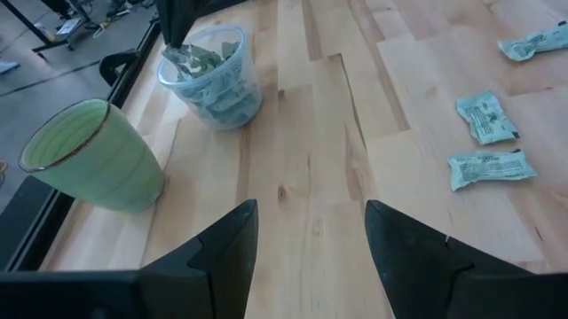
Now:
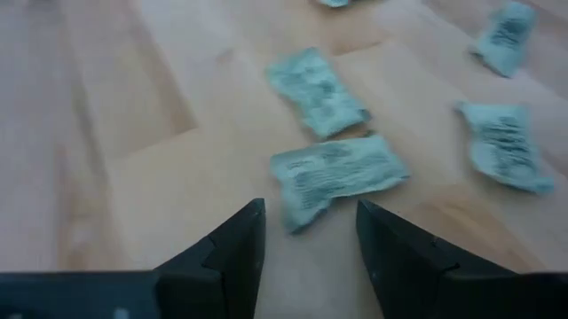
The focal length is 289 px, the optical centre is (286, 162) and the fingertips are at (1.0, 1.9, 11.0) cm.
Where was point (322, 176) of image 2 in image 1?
[476, 167]
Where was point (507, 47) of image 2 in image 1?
out of view
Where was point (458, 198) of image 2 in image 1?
[566, 192]
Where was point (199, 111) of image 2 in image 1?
[412, 120]
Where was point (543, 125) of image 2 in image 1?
out of view
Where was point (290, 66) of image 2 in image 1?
[472, 102]
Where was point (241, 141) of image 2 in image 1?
[433, 140]
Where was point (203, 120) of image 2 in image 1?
[413, 125]
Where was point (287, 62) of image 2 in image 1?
[471, 99]
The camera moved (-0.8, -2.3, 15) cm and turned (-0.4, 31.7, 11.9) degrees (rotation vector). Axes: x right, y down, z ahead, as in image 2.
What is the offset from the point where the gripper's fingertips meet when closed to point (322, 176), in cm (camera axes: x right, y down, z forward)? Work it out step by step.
In image 1: (476, 167)
Lens distortion: small
Without the rotation = (476, 167) rotated by (0.4, -31.7, -11.9) degrees = (293, 147)
Parallax in x = 293 - 322 = -29 px
Pixels from centre = 293 - 286 = 7 px
Depth = (focal length * move right - pixels from centre * move ahead) / parallax = (289 * (-0.8) - 7 * 15) / (-29) = (-231.2 - 105) / (-29) = -336.2 / (-29) = 11.6 cm
Right of the camera = (x - centre x) * depth / focal length = (322 - 286) * 11.6 / 289 = 1.4 cm
Down from the camera = (y - centre y) * depth / focal length = (176 - 162) * 11.6 / 289 = 0.6 cm
Offset = (right, down, depth) - fingertips = (1.4, 0.6, 11.6) - (1.0, 1.9, 11.0) = (0.4, -1.3, 0.6) cm
Would the fingertips close on that exact spot? maybe
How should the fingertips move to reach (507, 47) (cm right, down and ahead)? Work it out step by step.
In image 1: out of view, so can't triangulate
Estimated depth ~ 16.4 cm
Right of the camera ~ 12.7 cm
Down from the camera ~ -6.7 cm
Offset = (right, down, depth) - fingertips = (12.7, -6.7, 16.4) - (1.0, 1.9, 11.0) = (11.7, -8.6, 5.4) cm
Would the fingertips close on that exact spot? no
